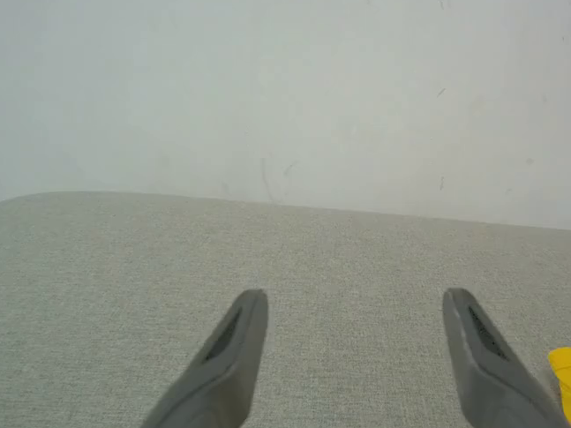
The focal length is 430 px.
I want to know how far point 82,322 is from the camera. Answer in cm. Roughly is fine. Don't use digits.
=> thirty-one centimetres
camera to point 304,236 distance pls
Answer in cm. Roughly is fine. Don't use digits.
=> forty-three centimetres
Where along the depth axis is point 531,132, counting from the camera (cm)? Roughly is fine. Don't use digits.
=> fifty-eight centimetres
